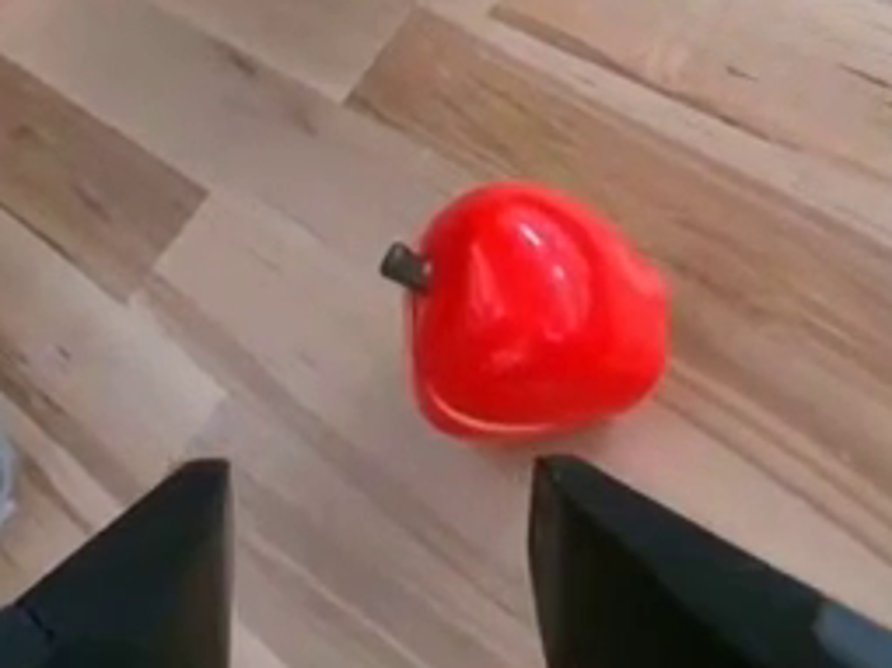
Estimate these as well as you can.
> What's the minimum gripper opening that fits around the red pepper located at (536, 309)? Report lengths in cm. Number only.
5.7
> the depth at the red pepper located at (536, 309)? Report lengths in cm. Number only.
23.8
